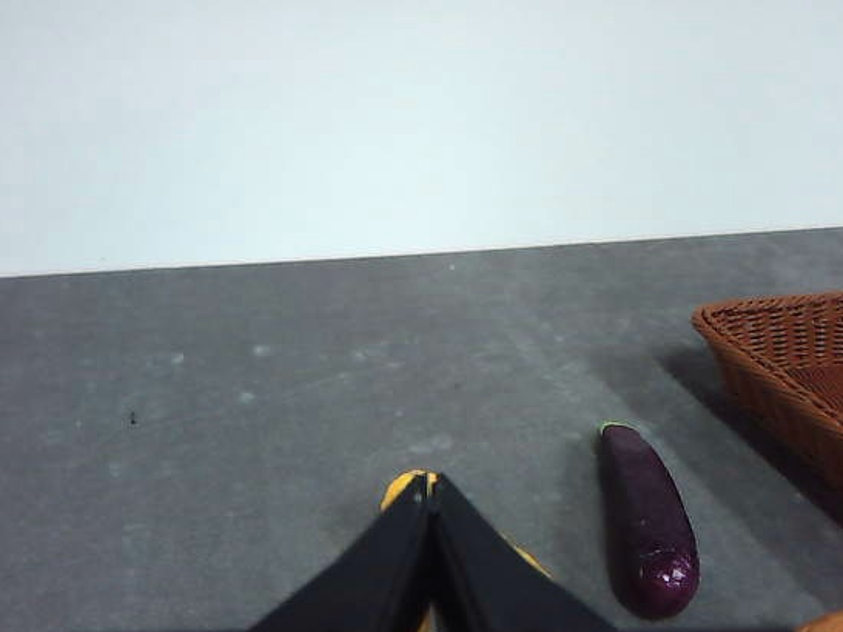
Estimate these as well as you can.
Prompt: how far to the dark purple eggplant from gripper tips in each direction
Response: Move the gripper 11.7 centimetres right, 14.1 centimetres down and 20.3 centimetres forward.

